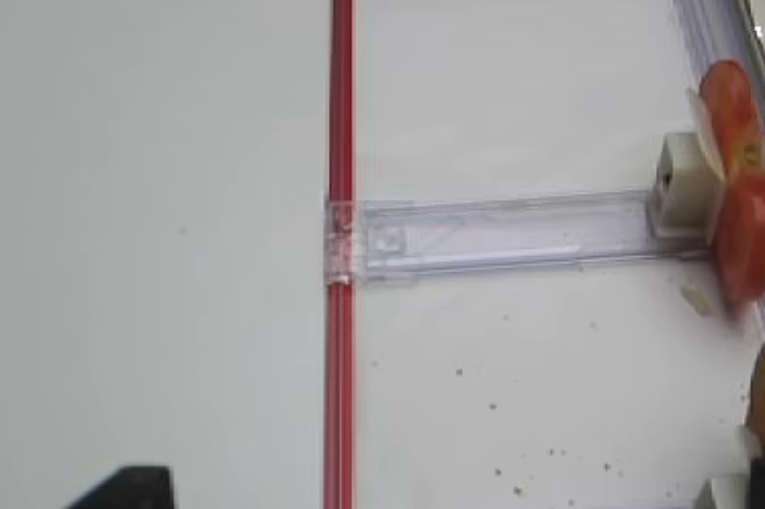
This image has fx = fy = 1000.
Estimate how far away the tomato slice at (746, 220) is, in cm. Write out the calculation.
Physical size ≈ 4.8 cm
Endpoints: (735, 305), (753, 172)
Apparent size = √((753 − 735)² + (305 − 172)²) = 134 px
Distance = focal length × physical size / apparent size = 1000 × 4.8 / 134 = 35.8 cm
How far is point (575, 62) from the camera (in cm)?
46.2
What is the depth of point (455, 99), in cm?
45.2
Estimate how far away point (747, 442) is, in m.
0.30
